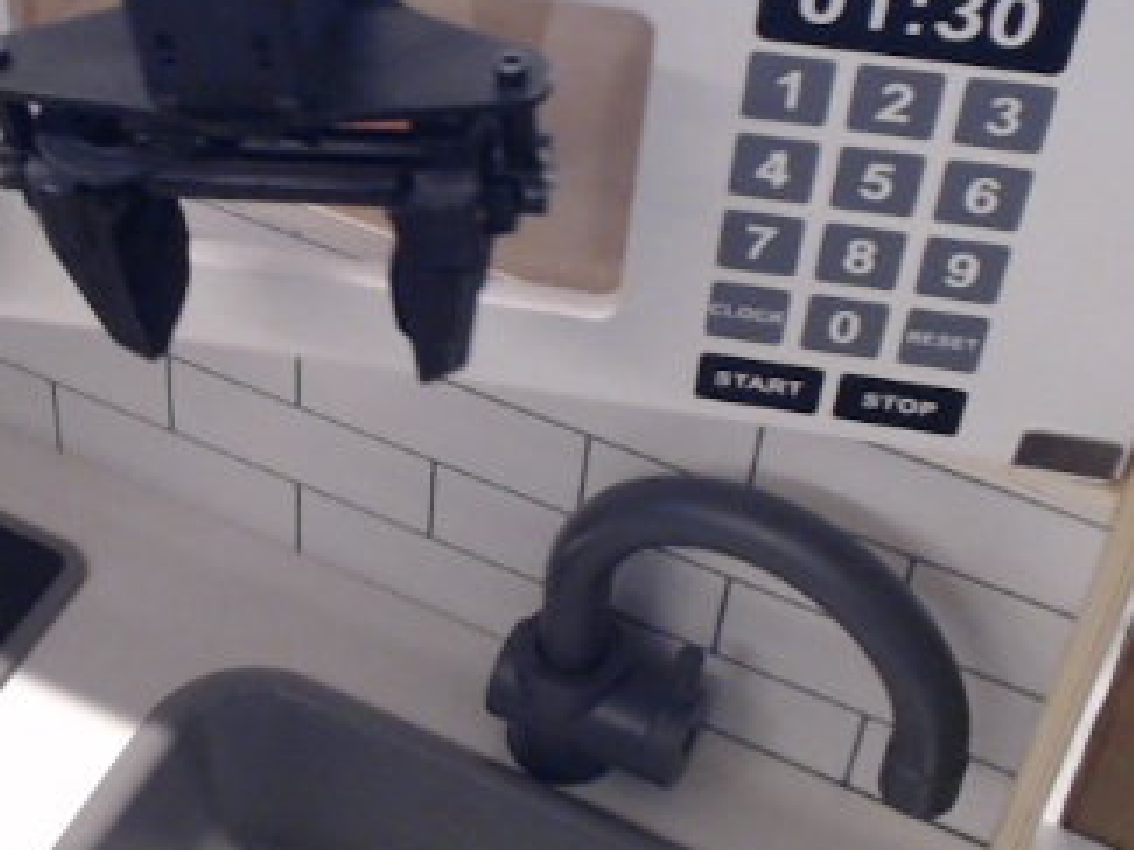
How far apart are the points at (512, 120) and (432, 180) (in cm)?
1.7
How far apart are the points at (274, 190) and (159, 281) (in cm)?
4.2
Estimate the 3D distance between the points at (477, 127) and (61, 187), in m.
0.07
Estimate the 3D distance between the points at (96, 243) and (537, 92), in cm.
8.7
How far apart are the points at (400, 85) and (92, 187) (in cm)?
5.9
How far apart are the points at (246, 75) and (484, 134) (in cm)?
4.3
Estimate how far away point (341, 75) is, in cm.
35.6
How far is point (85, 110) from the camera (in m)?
0.38
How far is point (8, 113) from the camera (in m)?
0.38
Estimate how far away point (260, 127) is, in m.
0.35
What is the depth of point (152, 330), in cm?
40.7
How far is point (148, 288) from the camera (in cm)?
40.3
